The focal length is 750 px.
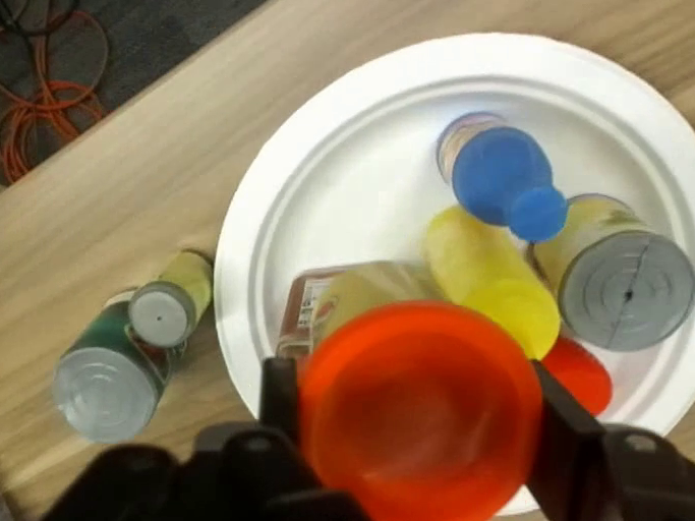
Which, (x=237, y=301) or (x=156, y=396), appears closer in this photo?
(x=156, y=396)

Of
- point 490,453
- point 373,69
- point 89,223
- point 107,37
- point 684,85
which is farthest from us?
point 107,37

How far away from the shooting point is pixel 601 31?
313 mm

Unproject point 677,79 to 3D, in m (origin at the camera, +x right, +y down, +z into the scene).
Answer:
(0.130, -0.071, 0.318)

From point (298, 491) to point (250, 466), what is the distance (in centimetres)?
1.4

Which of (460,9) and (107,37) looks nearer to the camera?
(460,9)

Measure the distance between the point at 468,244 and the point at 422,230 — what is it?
0.05 m

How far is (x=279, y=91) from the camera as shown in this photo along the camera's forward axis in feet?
1.05

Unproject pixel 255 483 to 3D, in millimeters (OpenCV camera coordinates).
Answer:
(-14, 34, 110)

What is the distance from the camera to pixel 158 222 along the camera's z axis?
1.114ft

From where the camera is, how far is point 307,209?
0.33 m

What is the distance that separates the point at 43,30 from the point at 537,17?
124.8 centimetres

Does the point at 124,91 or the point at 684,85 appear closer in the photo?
the point at 684,85

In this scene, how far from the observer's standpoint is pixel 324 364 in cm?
14.3

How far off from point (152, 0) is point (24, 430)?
1.11m

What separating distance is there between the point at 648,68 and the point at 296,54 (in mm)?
141

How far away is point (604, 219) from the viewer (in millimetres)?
291

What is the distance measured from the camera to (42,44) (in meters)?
1.34

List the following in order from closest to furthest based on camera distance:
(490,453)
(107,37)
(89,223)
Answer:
(490,453) → (89,223) → (107,37)

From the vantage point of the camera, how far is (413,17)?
0.31 m

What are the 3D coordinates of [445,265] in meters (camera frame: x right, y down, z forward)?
(0.036, 0.002, 0.289)

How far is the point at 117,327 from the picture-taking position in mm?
309

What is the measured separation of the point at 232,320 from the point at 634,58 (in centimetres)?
19.7
